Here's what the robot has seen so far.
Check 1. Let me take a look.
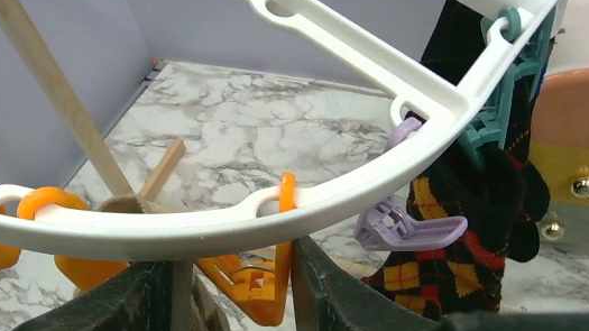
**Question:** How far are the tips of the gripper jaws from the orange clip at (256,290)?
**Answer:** ~1.7cm

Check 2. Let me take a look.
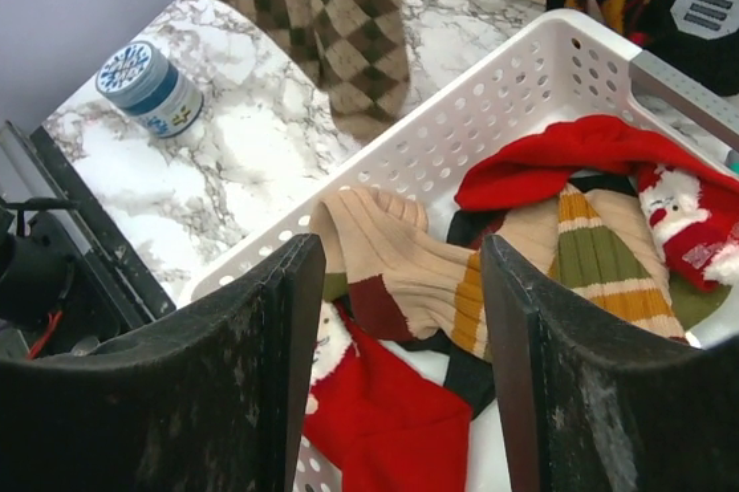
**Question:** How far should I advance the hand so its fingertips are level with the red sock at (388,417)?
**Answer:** ~0.5cm

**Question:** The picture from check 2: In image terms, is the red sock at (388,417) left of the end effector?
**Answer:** Yes

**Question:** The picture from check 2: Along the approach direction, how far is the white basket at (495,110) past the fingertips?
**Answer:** ~17.5cm

